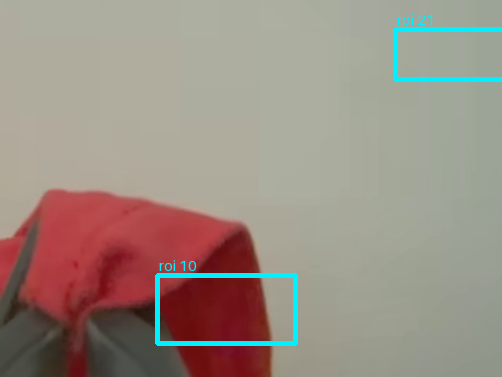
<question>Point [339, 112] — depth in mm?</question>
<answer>The camera is 277 mm from point [339, 112].</answer>
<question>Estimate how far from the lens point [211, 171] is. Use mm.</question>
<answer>It's about 276 mm away.</answer>
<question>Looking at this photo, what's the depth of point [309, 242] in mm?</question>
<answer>287 mm from the camera.</answer>
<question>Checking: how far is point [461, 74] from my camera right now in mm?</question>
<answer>276 mm, roughly.</answer>
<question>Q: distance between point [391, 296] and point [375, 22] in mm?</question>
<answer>Looks like 118 mm.</answer>
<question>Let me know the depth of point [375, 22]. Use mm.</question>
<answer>About 271 mm from the camera.</answer>
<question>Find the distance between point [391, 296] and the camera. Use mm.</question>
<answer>Looks like 290 mm.</answer>
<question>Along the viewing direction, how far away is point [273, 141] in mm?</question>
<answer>The depth is 276 mm.</answer>
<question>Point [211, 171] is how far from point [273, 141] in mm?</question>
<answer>About 30 mm.</answer>
